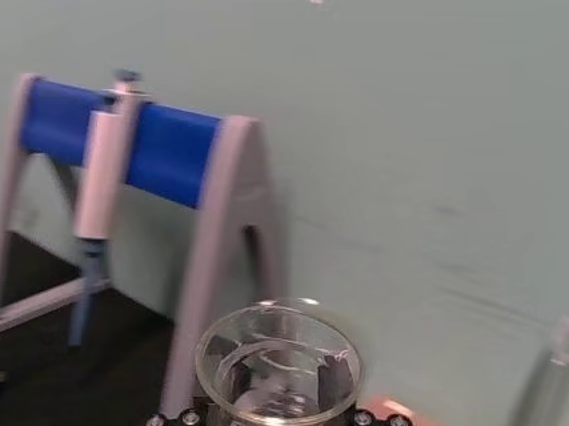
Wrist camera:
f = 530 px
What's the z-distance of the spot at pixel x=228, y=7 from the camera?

About 45.4 cm.

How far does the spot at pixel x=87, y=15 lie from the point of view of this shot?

About 56.9 cm.

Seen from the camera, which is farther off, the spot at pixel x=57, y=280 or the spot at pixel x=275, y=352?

The spot at pixel x=57, y=280.

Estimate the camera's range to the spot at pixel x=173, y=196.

About 39.6 cm.

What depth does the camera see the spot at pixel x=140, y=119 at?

About 41.4 cm.

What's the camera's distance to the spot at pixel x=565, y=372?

About 36.1 cm.

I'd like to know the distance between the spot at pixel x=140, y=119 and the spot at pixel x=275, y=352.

About 29.8 cm.

